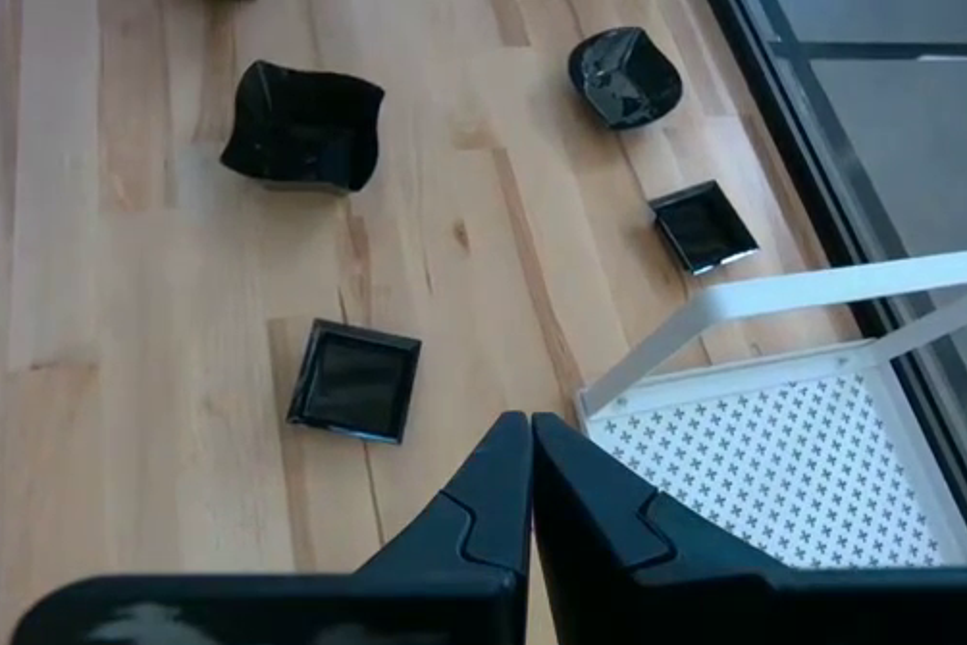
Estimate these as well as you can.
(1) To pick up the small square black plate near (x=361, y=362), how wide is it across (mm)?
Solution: 61 millimeters
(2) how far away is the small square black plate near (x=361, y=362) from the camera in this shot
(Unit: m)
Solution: 0.356 meters
